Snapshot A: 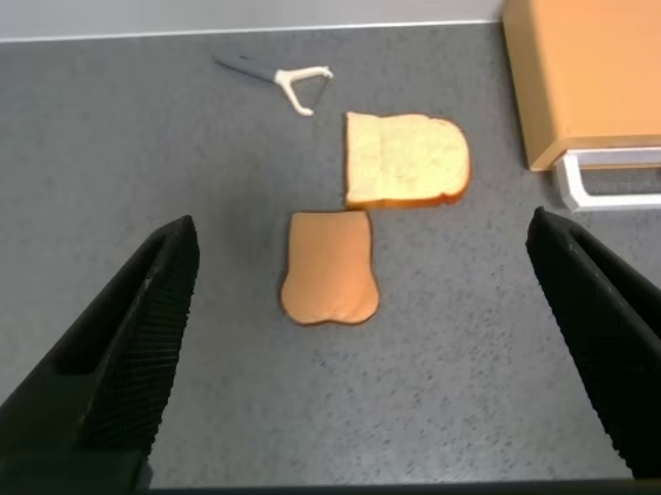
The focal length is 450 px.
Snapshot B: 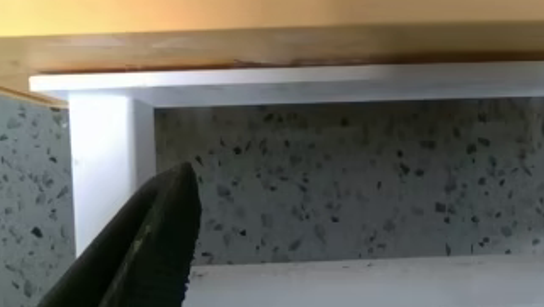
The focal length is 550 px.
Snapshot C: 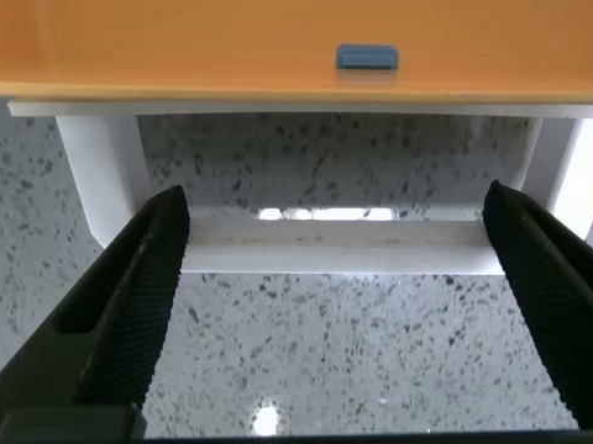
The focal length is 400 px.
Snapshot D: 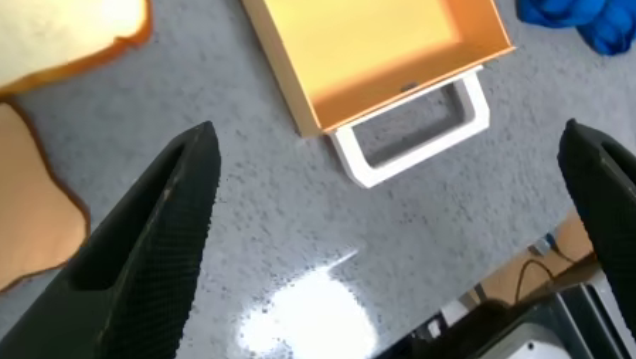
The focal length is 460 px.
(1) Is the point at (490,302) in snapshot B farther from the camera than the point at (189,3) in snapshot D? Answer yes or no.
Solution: no
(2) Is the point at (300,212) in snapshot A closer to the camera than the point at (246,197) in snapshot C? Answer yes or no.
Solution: no
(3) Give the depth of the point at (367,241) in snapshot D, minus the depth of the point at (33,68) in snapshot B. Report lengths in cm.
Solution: 28.5cm
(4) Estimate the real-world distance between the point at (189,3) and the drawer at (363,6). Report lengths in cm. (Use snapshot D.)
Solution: 15.0cm
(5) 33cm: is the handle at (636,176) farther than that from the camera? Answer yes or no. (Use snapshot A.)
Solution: yes
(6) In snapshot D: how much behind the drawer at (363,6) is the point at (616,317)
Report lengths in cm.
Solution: 9.6cm
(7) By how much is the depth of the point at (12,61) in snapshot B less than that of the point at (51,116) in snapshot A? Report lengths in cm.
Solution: 39.5cm
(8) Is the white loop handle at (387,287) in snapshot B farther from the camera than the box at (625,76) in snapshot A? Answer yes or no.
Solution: no
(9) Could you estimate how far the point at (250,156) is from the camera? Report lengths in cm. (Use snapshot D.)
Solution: 38.0cm
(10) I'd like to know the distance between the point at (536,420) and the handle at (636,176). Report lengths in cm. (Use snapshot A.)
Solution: 28.9cm
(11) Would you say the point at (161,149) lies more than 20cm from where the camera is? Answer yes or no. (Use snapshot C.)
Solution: no
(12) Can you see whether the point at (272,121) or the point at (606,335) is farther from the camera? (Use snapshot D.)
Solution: the point at (606,335)
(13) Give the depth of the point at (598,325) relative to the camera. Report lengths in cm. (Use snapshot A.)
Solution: 8.7cm
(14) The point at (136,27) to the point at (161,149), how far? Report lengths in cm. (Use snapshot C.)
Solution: 3.9cm
